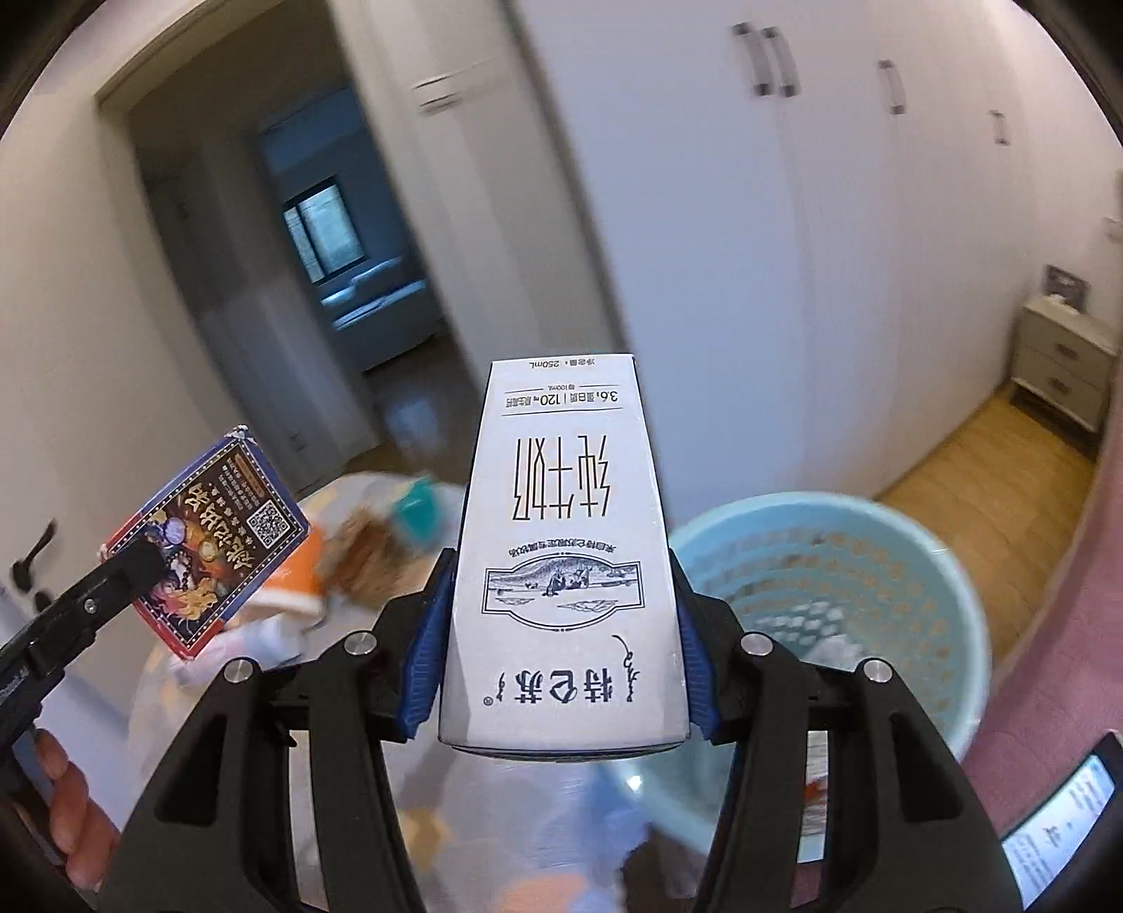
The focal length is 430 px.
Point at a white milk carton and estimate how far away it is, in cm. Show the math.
Position in the image: (562, 555)
Endpoints: (457, 564), (669, 552)
Span in pixels = √((669 − 457)² + (564 − 552)²) = 212 px
Actual span ≈ 5.2 cm
Distance = focal length × actual span ÷ span in pixels = 430 × 5.2 ÷ 212 = 10.5 cm
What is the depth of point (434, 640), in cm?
8.5
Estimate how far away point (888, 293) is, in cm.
66.0
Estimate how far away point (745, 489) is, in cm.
75.8
